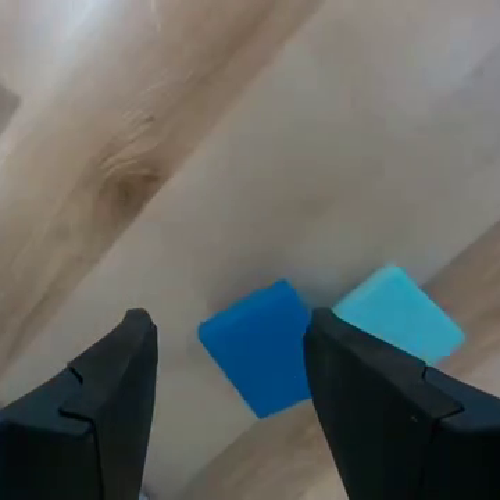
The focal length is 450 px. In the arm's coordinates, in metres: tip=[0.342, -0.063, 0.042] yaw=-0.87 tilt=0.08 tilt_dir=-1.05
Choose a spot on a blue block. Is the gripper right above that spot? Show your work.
Blue block: at (260, 347)
Going straight down, the gripper lands at: (210, 271)
Gap right in the picture ≈ 0.013 m
Gap up in the picture ≈ -0.017 m
Picture right, in the arm's axes = (cos(yaw), sin(yaw)) = (cos(-0.87), sin(-0.87)) = (0.645, -0.764)
Picture up, in the arm's axes = (-sin(yaw), cos(yaw)) = (0.764, 0.645)
Move = gap right × picture right + gap up × picture up = 0.013 × (0.645, -0.764) + (-0.017) × (0.764, 0.645) = (-0.005, -0.021) m
New position = tip + move = (0.342, -0.063) + (-0.005, -0.021) = (0.337, -0.084) m
Length of the move = √((-0.005)² + (-0.021)²) = 0.022 m
Lined up (within 0.02 m)? 0.022 ≥ 0.02, so no
